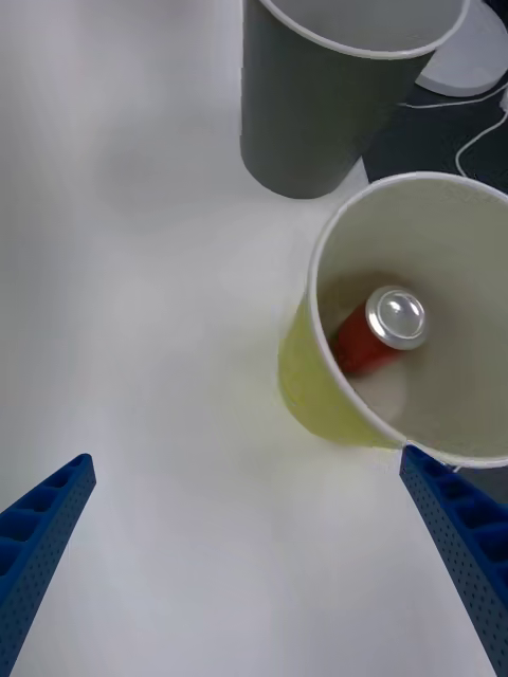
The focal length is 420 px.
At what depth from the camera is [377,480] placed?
459 mm

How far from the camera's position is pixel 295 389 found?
39.5 centimetres

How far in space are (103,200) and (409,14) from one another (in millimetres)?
393

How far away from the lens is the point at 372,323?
381mm

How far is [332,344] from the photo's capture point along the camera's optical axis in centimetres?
48.0

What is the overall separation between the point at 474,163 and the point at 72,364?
5.711 ft

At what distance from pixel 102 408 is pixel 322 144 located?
371 mm

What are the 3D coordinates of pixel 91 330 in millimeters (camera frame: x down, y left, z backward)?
(-12, 173, -455)

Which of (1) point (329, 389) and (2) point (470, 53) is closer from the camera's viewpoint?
(1) point (329, 389)

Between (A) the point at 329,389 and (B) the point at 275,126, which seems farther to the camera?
(B) the point at 275,126

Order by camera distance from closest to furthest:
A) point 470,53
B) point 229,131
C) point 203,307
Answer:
point 203,307 < point 229,131 < point 470,53

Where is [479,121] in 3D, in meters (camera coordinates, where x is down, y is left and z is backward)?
(-0.911, -0.949, -1.690)

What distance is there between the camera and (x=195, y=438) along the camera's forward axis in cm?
44.4

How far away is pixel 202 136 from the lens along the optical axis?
22.17 inches

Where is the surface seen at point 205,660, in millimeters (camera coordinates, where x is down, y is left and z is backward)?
(301, 41, -387)

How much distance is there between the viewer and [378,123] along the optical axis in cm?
44.7

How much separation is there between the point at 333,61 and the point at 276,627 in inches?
20.73

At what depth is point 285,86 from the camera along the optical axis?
0.396m

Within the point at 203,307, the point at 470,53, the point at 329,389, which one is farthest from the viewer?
the point at 470,53

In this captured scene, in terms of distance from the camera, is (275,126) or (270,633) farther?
(275,126)

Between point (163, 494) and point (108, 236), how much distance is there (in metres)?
0.300

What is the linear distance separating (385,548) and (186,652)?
0.223 m

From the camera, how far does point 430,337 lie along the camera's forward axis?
0.456 meters
